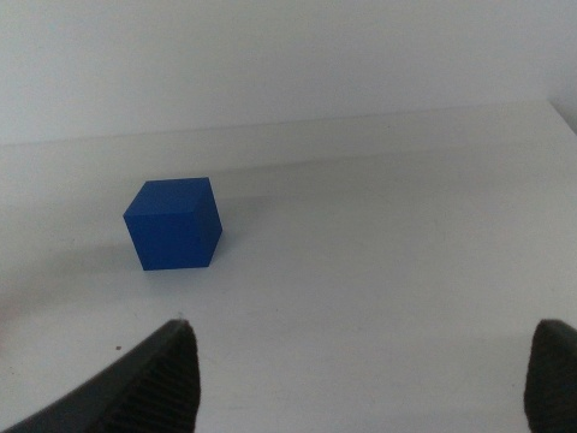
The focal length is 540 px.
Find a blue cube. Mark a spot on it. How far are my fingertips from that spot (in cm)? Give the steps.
Where the fingertips would meet: pixel (364, 360), depth ≈ 11.9 cm
Blue cube: pixel (172, 217), depth ≈ 39.1 cm
Ahead = object depth − fingertip depth = 39.1 − 11.9 = 27.2 cm
Right of the fingertips ≈ -12.3 cm
Down from the fingertips ≈ -3.1 cm
Total distance = √(ahead² + right² + down²) = √(27.2² + (-12.3)² + (-3.1)²) = 30.0 cm
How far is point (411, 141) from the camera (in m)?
0.578
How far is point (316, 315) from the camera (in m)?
0.360
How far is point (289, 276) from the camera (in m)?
0.399
